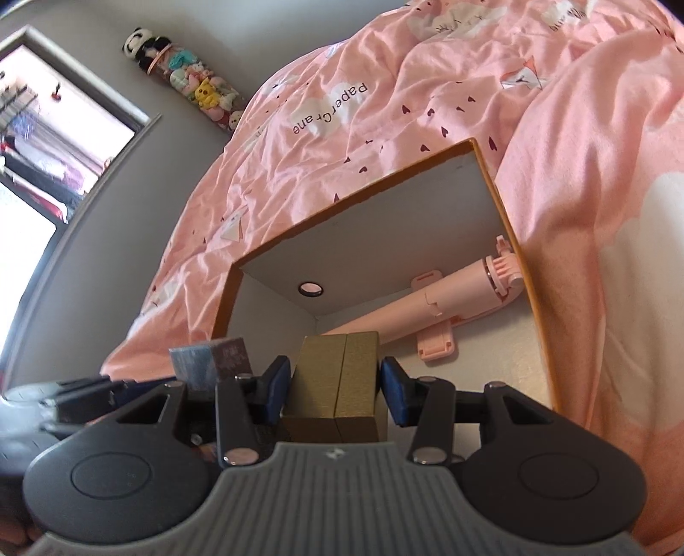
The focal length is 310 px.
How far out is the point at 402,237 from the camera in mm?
231

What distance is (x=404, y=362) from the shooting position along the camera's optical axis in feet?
0.813

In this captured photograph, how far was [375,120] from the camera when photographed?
0.420 m

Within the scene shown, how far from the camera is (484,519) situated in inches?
1.48

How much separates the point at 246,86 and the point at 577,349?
2373 mm

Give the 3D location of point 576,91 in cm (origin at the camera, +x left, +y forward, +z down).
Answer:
(-20.1, 17.2, -16.4)

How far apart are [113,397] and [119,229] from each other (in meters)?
1.644

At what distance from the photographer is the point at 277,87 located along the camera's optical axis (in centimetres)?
94.1

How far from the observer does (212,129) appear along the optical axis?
1942mm

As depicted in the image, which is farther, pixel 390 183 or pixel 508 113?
pixel 508 113

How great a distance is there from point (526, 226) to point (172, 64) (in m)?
2.284

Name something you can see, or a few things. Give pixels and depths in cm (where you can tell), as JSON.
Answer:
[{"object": "gold box", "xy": [336, 385], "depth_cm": 12.5}, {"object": "window", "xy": [56, 128]}]

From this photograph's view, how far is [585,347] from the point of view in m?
0.146

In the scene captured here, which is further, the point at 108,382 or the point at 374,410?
the point at 108,382

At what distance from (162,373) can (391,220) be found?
0.384 meters

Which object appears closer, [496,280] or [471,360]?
[496,280]

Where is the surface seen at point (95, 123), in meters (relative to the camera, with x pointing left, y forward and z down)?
(1.635, 1.504, -1.114)

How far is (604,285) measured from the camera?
140mm
